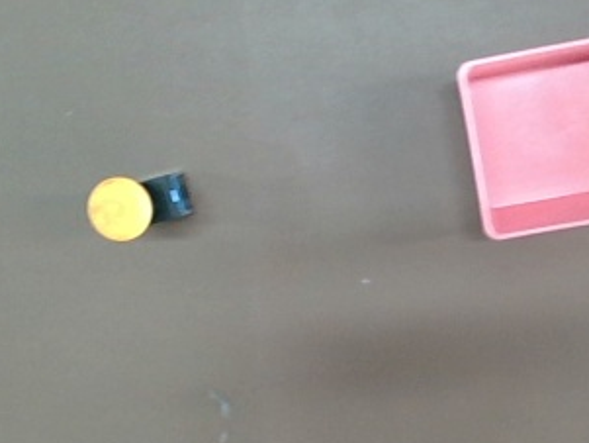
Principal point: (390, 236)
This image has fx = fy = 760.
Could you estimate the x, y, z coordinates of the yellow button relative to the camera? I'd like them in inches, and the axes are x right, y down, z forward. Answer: (-6.4, -0.6, 18.2)
